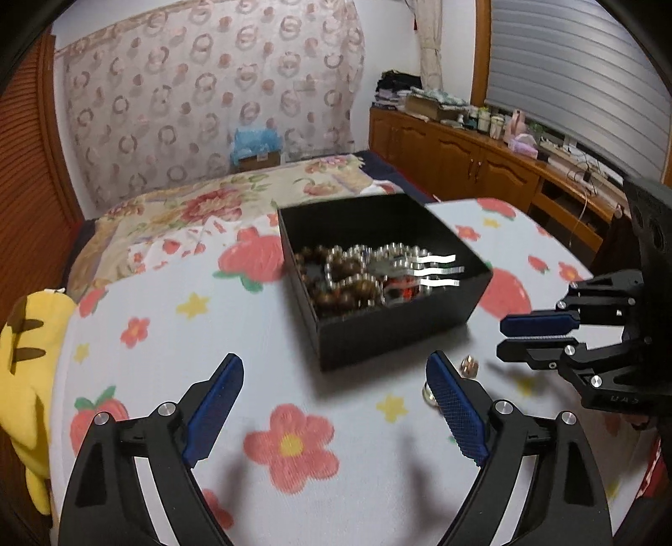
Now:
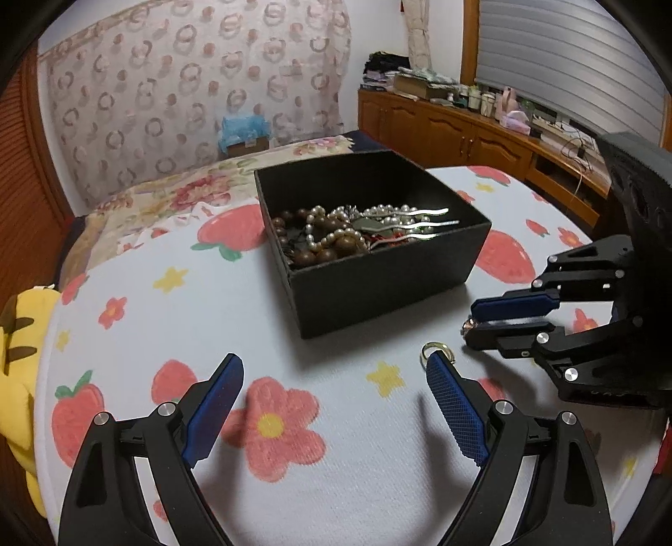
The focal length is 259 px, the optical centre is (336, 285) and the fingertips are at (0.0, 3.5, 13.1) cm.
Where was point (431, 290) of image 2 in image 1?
[435, 328]
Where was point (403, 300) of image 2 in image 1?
[410, 339]
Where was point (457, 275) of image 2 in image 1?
[460, 315]
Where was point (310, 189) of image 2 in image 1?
[327, 226]
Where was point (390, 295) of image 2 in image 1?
[399, 336]
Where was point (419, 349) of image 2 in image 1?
[422, 383]
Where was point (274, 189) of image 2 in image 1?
[296, 227]
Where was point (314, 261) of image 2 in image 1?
[334, 303]
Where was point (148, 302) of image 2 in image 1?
[172, 326]
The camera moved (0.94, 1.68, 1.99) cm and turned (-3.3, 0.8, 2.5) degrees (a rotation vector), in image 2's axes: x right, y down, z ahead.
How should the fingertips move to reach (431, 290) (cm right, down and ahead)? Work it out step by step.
In image 1: (435, 328)
Lens distortion: too large to triangulate
Depth by eye ≈ 16.2 cm
Right of the camera ≈ 6.2 cm
Down from the camera ≈ 0.3 cm
From the fingertips = (right, down, depth) − fingertips = (6.2, 0.3, 16.2) − (0.0, 3.5, 13.1) = (6.2, -3.2, 3.1) cm
Is that point where the fingertips would close? no
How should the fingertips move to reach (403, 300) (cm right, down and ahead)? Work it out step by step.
In image 1: (410, 339)
Lens distortion: too large to triangulate
Depth by eye ≈ 15.8 cm
Right of the camera = (x − centre x) × depth / focal length = (403 − 336) × 15.8 / 259 = 4.1 cm
Down from the camera = (y − centre y) × depth / focal length = (300 − 285) × 15.8 / 259 = 0.9 cm
From the fingertips = (right, down, depth) − fingertips = (4.1, 0.9, 15.8) − (0.0, 3.5, 13.1) = (4.1, -2.6, 2.7) cm
Is that point where the fingertips would close? no
